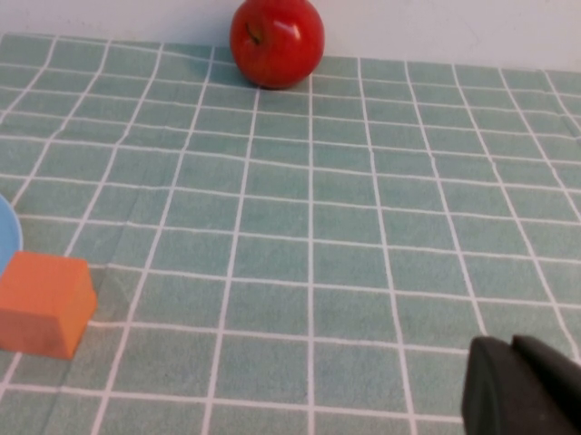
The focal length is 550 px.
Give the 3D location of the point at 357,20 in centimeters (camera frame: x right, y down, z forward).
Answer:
(7.2, -20.0, 54.1)

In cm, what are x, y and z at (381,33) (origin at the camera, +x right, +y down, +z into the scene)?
(9.9, -19.2, 55.3)

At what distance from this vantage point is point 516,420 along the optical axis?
0.261ft

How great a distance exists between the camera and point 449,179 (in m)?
0.431

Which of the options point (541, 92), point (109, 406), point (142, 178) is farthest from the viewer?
point (541, 92)

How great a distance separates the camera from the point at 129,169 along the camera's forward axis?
40.5cm

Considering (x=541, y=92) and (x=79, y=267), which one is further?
(x=541, y=92)

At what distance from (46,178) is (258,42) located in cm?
20.4

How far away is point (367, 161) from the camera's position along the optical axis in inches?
17.33

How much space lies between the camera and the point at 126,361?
290 mm

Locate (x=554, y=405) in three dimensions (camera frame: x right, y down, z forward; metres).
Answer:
(0.041, 0.028, 0.085)

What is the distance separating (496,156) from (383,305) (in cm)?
20.4

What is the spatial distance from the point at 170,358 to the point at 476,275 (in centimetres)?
20.0

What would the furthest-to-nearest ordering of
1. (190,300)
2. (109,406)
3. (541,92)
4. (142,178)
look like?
(541,92) → (142,178) → (190,300) → (109,406)

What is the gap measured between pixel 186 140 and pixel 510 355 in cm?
36.8

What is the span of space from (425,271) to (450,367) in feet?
0.228

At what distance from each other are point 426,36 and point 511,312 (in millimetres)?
327

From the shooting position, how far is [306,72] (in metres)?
0.487

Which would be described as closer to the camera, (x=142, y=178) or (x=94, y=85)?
(x=142, y=178)

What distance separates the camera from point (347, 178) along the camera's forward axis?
42.1 centimetres

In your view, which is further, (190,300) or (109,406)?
(190,300)

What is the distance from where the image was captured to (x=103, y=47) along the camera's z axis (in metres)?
0.535

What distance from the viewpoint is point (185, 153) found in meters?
0.425
